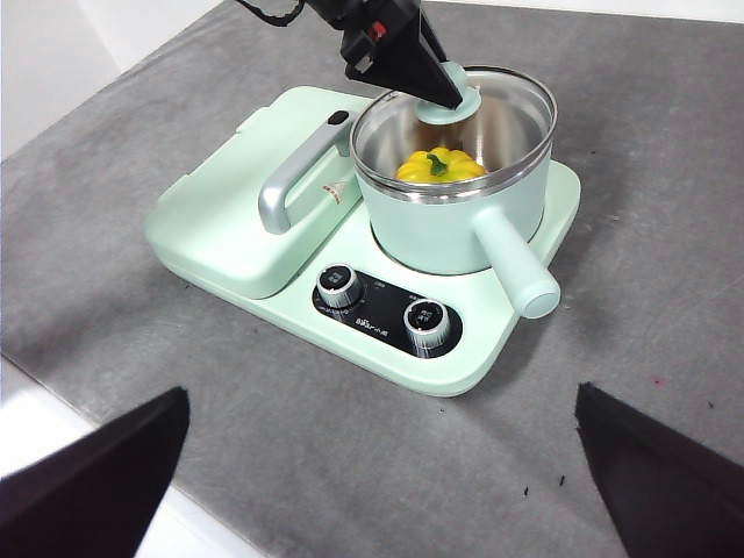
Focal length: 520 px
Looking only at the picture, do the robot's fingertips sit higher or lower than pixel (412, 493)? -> higher
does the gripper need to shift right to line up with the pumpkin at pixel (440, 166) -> yes
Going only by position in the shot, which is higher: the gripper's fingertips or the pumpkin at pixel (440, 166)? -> the pumpkin at pixel (440, 166)
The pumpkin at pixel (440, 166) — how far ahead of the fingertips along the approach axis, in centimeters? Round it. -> 29cm
